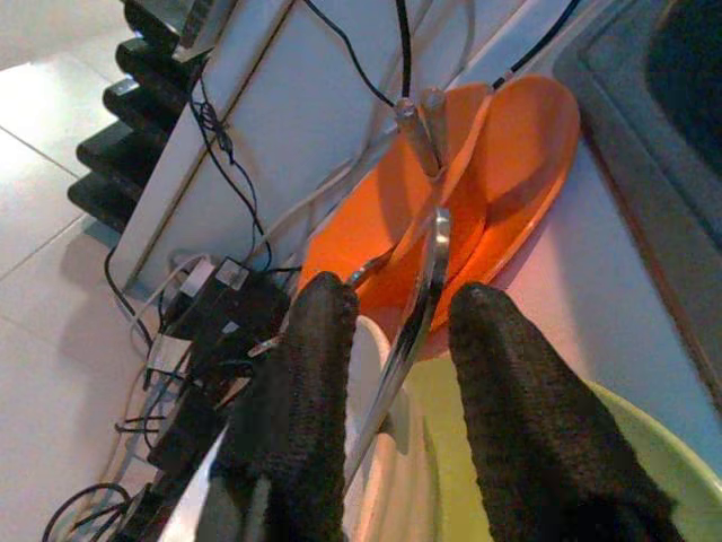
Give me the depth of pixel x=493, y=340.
approx. 78 mm
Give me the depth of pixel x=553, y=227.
approx. 229 mm
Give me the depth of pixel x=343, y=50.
approx. 416 mm
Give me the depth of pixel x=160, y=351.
approx. 556 mm
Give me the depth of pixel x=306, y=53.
approx. 426 mm
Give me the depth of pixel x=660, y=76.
approx. 254 mm
